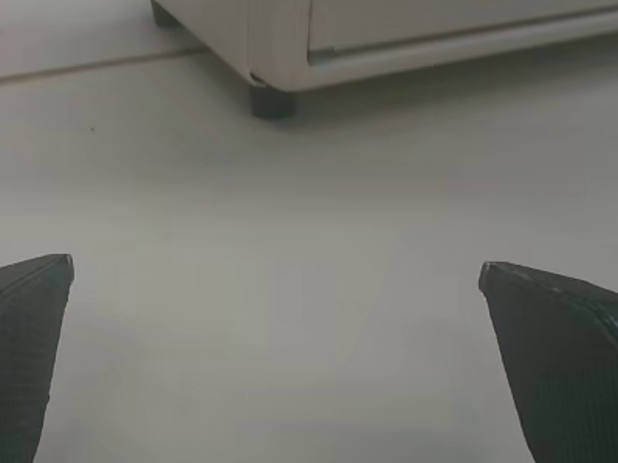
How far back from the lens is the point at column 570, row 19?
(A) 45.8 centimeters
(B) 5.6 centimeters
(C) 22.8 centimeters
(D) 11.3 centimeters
C
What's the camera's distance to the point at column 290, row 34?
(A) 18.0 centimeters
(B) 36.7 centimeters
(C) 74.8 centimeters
A
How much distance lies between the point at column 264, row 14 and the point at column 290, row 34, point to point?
1.0 centimeters.
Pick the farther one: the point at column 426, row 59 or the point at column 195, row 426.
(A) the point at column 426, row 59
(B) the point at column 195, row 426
A
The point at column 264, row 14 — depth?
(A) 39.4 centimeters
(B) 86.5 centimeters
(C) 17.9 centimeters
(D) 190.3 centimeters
C
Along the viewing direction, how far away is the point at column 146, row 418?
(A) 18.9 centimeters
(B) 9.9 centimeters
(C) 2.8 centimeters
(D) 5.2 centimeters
B
